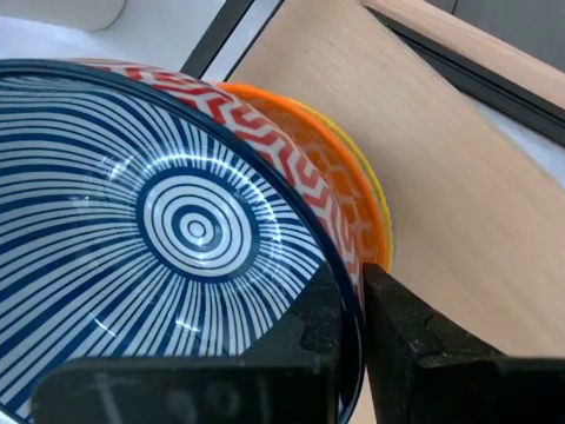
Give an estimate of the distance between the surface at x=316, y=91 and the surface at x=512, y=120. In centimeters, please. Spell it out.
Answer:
Eighteen centimetres.
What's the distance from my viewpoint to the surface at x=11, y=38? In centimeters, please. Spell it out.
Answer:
Forty-six centimetres.
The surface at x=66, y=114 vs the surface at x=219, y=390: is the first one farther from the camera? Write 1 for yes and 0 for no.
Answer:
1
